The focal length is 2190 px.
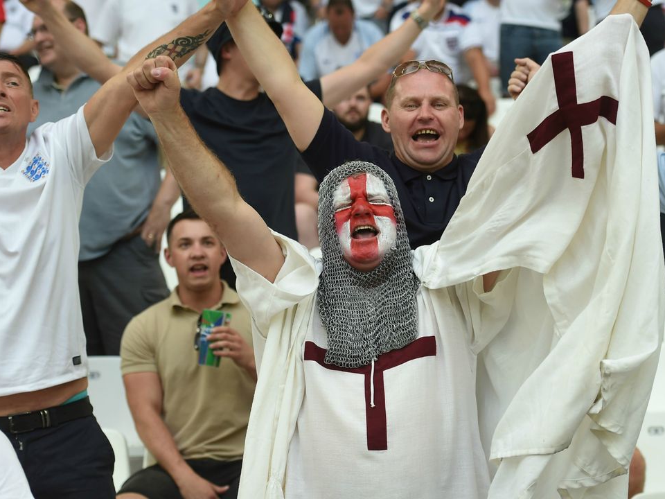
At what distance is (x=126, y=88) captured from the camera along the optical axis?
25.4 ft

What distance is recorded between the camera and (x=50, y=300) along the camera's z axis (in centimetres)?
749

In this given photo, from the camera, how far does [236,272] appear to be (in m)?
7.13

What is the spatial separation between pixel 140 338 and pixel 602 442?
3873mm

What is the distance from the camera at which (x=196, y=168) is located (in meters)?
6.73

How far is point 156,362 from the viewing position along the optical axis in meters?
10.1

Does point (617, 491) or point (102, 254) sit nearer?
point (617, 491)

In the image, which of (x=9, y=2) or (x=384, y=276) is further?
(x=9, y=2)

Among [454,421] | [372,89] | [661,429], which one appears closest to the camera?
[454,421]

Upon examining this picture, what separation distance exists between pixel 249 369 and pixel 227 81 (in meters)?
1.50

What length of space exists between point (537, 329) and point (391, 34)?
3.06m

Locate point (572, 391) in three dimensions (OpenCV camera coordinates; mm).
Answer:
(697, 413, 6358)

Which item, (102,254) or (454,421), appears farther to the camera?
(102,254)

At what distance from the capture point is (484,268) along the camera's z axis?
6.88m

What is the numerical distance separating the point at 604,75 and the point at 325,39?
11125 mm

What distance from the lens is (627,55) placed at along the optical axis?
6707 millimetres

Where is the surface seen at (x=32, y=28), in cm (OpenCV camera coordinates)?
(-171, -127, 1256)

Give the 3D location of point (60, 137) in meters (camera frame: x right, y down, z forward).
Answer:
(-0.97, -0.40, 7.87)

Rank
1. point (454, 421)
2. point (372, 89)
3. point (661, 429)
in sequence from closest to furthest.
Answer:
point (454, 421), point (661, 429), point (372, 89)

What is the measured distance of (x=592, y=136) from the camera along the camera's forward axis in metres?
6.72

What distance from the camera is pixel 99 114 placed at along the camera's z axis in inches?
310

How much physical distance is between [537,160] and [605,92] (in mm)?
323

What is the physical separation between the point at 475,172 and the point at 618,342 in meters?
0.97
